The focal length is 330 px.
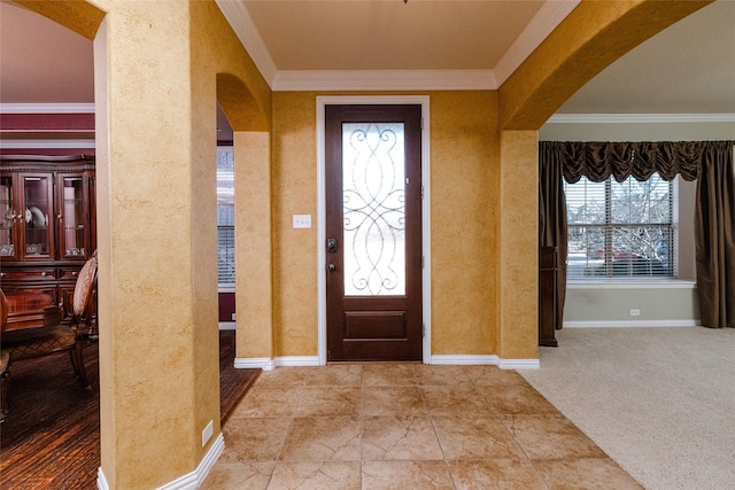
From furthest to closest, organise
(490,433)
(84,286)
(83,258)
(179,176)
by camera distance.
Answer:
(83,258) > (84,286) > (490,433) > (179,176)

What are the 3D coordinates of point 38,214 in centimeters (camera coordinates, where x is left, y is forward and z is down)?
(380, 382, -36)

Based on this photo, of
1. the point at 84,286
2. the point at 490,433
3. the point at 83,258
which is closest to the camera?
the point at 490,433

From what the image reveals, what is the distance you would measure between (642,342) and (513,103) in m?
3.15

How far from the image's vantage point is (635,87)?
11.5 feet

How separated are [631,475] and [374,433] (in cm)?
138

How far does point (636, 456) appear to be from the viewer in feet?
6.18

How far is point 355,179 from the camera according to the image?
3.18m

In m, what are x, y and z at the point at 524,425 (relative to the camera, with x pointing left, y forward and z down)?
(-1.03, 2.19, 1.19)

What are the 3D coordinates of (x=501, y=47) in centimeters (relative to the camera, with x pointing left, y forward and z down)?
(-108, 269, -160)

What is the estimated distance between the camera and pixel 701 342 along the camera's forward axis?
3.75 metres

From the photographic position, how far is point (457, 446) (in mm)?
1969

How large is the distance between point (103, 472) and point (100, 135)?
1612 mm

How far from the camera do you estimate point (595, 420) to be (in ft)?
7.35

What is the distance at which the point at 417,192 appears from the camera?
3.16 meters

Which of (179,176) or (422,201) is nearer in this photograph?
(179,176)

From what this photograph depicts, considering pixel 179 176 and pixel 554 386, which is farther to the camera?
pixel 554 386

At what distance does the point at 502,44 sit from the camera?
2.64m

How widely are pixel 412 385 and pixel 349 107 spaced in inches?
102

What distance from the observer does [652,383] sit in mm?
2771

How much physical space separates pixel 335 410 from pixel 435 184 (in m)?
2.11

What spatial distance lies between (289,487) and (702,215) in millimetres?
5573

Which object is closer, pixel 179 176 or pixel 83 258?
pixel 179 176
